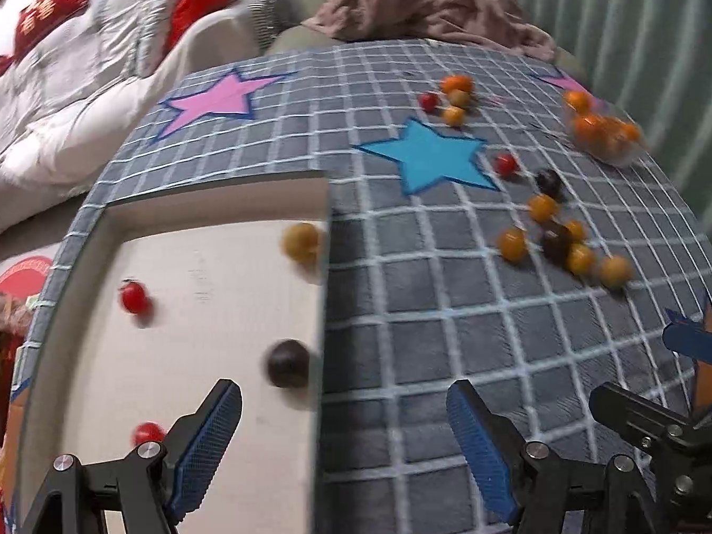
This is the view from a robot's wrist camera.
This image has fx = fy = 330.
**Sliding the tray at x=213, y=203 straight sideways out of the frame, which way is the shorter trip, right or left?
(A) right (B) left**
B

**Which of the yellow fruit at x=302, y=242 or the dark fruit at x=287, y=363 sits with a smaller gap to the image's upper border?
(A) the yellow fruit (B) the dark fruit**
A

